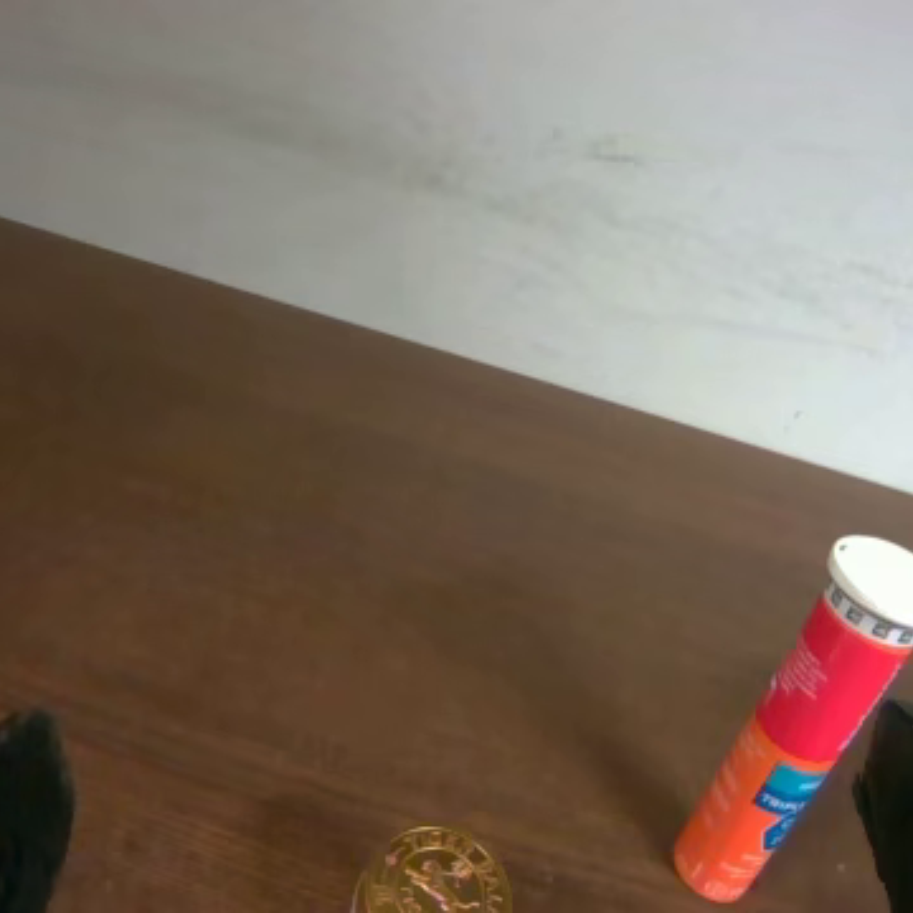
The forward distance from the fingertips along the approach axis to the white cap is 4.2 inches.
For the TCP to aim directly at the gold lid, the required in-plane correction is 0.5 inches left and 6.4 inches down.
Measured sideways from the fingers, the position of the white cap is 4.3 inches right.
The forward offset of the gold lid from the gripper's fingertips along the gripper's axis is 4.2 inches.
